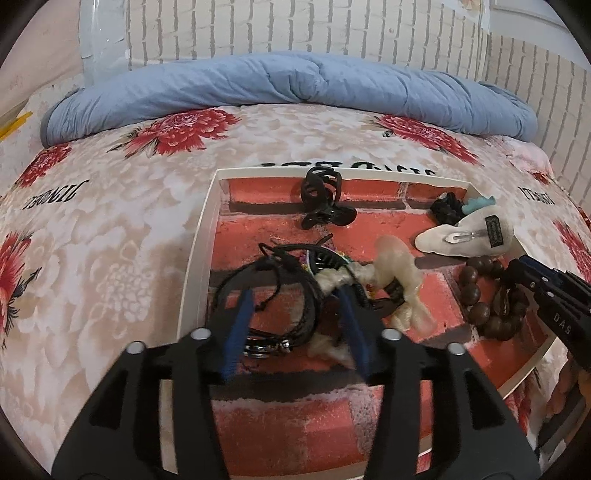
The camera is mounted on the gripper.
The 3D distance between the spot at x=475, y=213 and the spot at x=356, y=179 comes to 138 mm.
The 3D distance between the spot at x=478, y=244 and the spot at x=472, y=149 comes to 495 mm.
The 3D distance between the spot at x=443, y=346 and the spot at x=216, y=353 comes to 153 mm.
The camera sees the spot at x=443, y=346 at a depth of 127 mm.
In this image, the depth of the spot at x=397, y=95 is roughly 505 mm.
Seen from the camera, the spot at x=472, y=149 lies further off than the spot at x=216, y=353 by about 399 mm.
